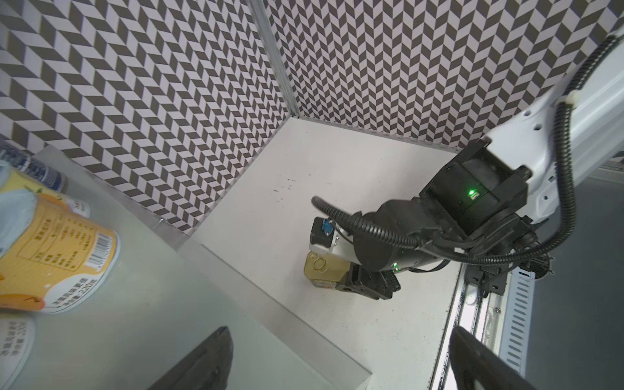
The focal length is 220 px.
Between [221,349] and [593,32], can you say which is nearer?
[221,349]

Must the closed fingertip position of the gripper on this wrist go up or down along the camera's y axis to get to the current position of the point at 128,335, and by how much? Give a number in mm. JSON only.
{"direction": "down", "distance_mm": 32}

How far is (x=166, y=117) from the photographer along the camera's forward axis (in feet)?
1.798

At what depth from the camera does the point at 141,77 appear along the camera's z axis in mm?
485

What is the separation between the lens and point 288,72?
0.797 meters

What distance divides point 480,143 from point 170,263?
0.308m

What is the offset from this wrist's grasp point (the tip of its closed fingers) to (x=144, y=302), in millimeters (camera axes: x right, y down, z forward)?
(-151, 14, 76)

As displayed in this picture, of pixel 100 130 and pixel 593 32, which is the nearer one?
pixel 593 32

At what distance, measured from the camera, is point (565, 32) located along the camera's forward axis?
0.415 metres

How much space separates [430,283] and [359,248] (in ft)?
1.066

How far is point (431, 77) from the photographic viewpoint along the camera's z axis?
590mm

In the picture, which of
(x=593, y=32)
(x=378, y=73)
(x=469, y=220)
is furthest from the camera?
(x=378, y=73)

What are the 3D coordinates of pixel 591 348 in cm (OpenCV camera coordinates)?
(43.2, 21.3, 36.4)

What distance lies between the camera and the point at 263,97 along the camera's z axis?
0.780 m

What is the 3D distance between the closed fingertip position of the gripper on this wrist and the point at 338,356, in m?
0.378

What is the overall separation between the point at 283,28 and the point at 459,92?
1.825 feet

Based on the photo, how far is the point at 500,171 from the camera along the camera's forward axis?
20.5 centimetres

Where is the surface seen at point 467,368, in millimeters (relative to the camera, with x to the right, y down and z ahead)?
(45, 50, 75)

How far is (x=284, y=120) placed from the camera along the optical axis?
0.892 meters

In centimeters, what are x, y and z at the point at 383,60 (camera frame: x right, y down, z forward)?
(13.4, -40.7, 61.5)

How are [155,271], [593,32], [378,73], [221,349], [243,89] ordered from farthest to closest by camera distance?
1. [243,89]
2. [378,73]
3. [593,32]
4. [155,271]
5. [221,349]

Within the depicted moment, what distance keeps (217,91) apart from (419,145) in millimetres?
641

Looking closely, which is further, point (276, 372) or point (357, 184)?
point (357, 184)

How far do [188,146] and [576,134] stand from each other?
2.529ft

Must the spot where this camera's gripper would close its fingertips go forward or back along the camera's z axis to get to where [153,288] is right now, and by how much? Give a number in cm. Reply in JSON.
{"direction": "forward", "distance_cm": 8.1}

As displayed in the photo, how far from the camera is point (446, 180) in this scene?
0.228 meters

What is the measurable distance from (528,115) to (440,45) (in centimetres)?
43.7
